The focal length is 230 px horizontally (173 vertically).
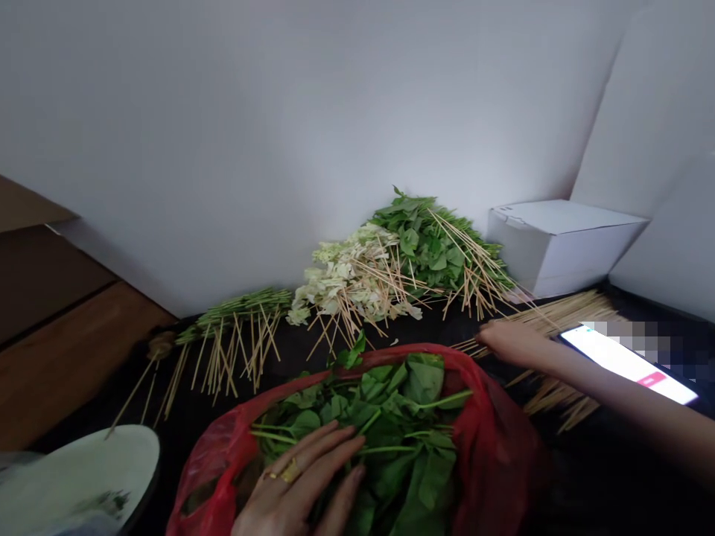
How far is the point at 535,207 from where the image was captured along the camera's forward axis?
50.1 centimetres

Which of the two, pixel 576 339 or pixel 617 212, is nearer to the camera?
pixel 576 339

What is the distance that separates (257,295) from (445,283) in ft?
1.501

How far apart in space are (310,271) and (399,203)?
0.995 ft

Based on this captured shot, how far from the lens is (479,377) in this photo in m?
0.250

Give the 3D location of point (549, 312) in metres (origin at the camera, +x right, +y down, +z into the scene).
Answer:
(0.408, 0.126, 0.428)

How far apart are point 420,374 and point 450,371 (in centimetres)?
4.3

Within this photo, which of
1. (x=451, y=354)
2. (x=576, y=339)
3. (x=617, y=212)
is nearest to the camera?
(x=451, y=354)

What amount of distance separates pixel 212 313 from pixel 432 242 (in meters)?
0.556

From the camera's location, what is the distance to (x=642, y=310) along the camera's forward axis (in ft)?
1.110

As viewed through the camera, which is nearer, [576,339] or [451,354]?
[451,354]

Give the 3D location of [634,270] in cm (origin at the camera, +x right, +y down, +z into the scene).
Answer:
(54.5, 0.7, 36.5)

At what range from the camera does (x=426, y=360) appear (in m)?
0.314

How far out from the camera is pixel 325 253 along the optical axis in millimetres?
564

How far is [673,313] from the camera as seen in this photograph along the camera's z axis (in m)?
0.301

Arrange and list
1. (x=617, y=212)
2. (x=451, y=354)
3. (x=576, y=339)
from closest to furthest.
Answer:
(x=451, y=354)
(x=576, y=339)
(x=617, y=212)

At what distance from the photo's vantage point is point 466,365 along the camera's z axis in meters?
0.267

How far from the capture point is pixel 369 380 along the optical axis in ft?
1.043

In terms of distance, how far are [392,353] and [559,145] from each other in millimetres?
768

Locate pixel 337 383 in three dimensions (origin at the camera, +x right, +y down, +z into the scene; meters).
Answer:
(-0.027, 0.229, 0.355)

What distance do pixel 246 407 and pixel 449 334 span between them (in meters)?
0.352

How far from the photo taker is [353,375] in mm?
355
